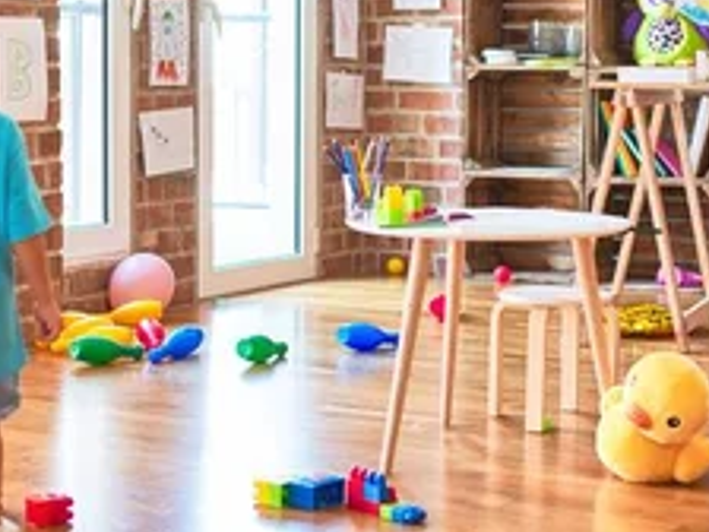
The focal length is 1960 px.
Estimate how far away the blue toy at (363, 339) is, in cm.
539.6
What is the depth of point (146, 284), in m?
6.05
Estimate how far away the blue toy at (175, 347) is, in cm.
520.3
